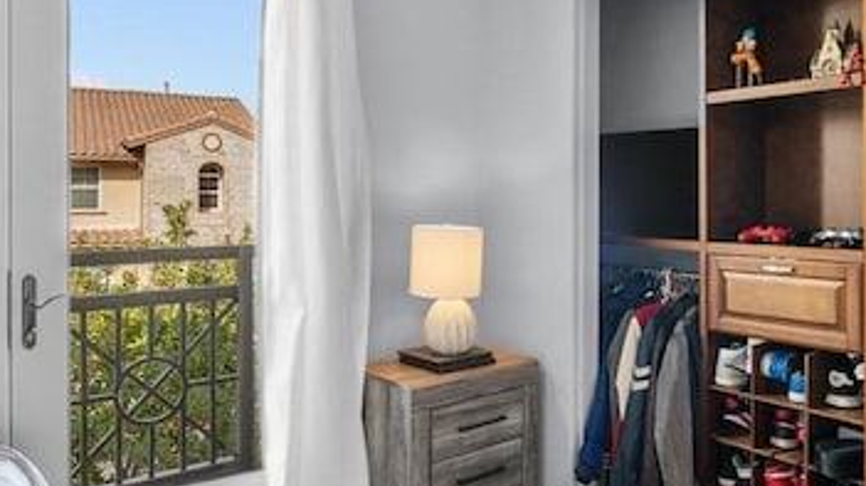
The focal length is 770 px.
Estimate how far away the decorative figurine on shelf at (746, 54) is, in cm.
280.8
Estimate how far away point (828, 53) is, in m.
2.55
